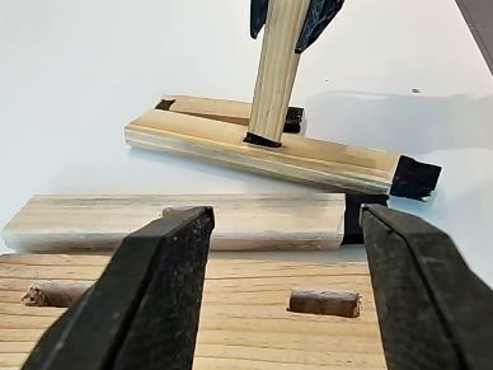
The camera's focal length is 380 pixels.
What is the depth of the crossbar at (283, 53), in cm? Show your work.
Actual span ≈ 2.5 cm
Opposite edges: (261, 49), (299, 57)
Span in pixels = √((299 − 261)² + (57 − 49)²) = 39 px
Distance = focal length × actual span ÷ span in pixels = 380 × 2.5 ÷ 39 = 24.4 cm
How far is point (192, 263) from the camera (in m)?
0.086
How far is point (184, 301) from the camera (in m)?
0.080
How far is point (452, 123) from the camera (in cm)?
33.4
